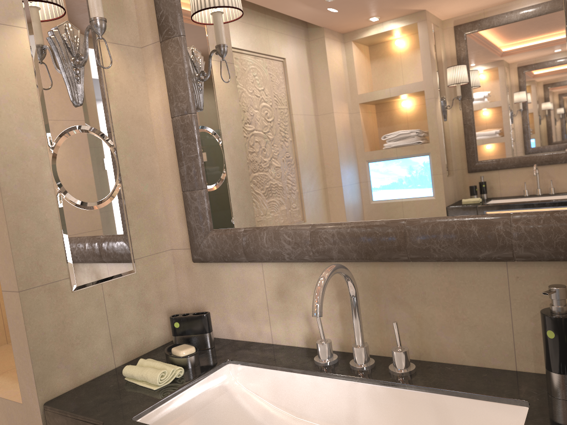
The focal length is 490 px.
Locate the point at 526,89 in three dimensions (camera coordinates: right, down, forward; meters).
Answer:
(0.47, -0.24, 0.95)

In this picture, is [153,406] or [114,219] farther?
[114,219]

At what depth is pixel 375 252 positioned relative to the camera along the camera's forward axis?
115cm

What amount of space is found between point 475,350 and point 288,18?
896 millimetres

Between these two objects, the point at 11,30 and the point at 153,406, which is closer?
the point at 153,406

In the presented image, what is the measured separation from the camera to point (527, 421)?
855 millimetres

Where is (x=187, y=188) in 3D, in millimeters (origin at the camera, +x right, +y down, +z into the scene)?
(-282, -69, 1450)

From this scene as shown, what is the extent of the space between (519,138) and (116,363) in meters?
1.18

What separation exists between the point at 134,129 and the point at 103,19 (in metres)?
0.35

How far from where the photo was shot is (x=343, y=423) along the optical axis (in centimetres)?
113

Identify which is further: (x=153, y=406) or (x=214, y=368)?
(x=214, y=368)

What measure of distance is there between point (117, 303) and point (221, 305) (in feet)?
0.99

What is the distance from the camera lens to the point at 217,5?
52.1 inches

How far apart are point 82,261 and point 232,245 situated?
40 centimetres

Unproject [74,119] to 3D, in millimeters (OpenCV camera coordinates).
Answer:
(-561, -249, 1317)

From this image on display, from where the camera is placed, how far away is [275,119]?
127 cm

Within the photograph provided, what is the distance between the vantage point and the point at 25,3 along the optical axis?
1.23m

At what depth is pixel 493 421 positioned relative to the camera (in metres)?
0.96

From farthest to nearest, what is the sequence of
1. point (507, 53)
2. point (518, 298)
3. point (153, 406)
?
point (153, 406) > point (518, 298) > point (507, 53)

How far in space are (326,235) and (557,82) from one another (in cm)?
59

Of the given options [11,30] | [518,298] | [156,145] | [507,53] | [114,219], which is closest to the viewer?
[507,53]

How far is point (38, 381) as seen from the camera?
3.93ft

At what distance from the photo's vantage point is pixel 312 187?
1.24 meters
